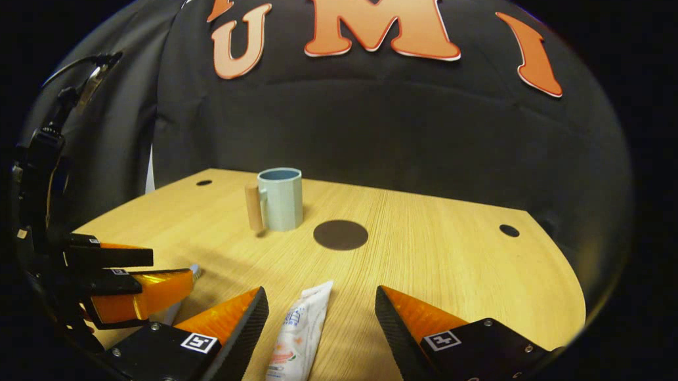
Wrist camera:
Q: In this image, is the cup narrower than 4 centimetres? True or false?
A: False
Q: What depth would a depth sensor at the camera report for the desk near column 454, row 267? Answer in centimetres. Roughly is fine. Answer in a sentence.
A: Looking through the camera, the desk is about 26 centimetres away.
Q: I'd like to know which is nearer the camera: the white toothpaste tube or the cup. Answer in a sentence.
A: Of the white toothpaste tube and the cup, the shallower in depth is the white toothpaste tube.
